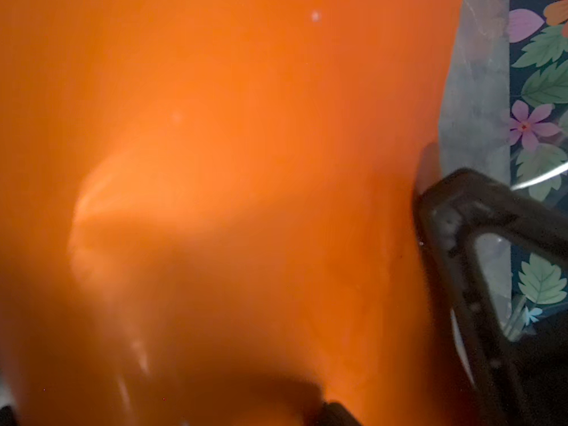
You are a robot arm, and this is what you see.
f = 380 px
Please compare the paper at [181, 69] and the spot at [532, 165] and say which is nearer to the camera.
paper at [181, 69]

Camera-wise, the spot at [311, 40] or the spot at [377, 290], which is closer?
spot at [311, 40]

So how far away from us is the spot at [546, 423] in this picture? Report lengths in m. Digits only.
0.125

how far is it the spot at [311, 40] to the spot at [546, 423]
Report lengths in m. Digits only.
0.115

